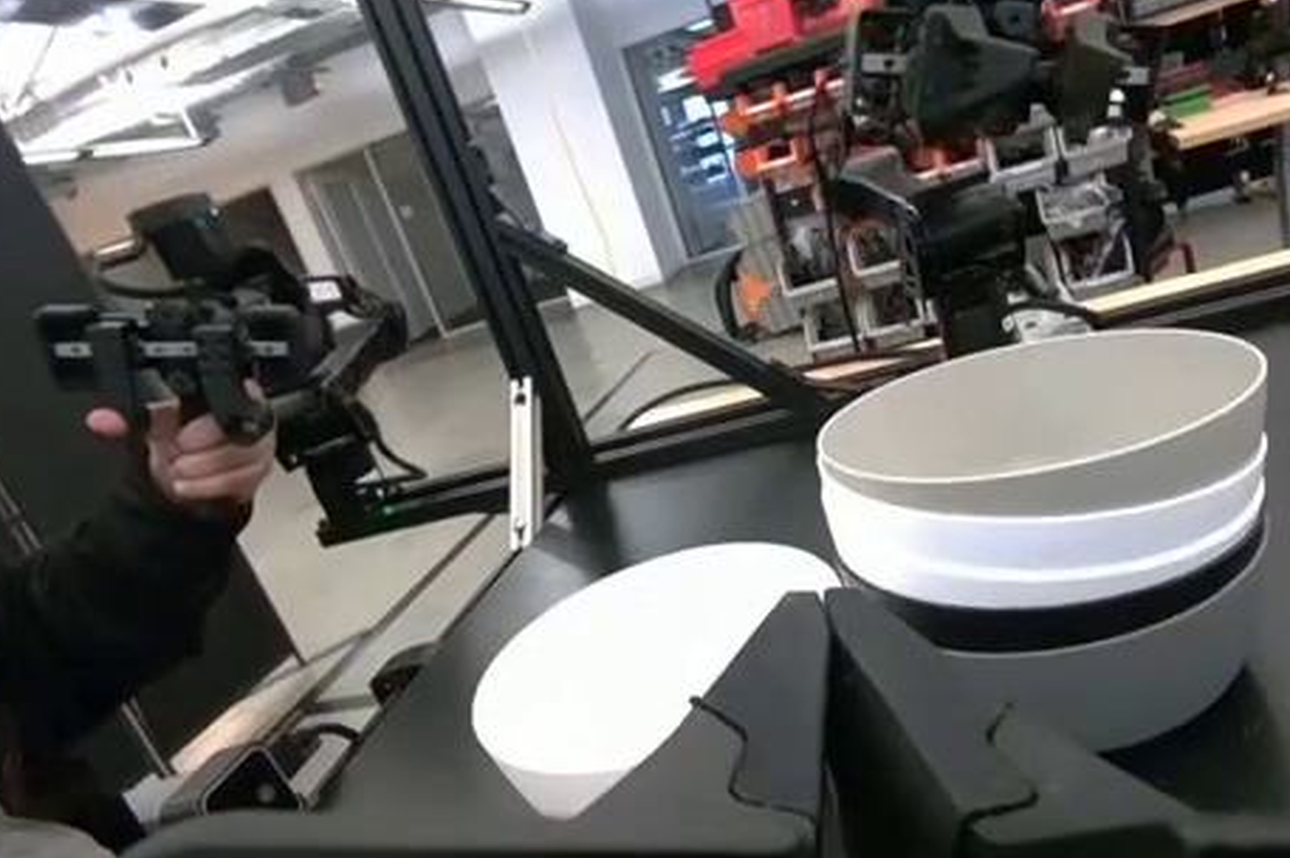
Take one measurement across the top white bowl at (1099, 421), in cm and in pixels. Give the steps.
Real span ≈ 15.6 cm
Opposite edges: (819, 453), (1262, 404)
Span in pixels = √((1262 - 819)² + (453 - 404)²) = 446 px
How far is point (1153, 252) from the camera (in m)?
2.83
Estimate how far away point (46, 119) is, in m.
4.52
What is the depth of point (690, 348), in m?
0.80
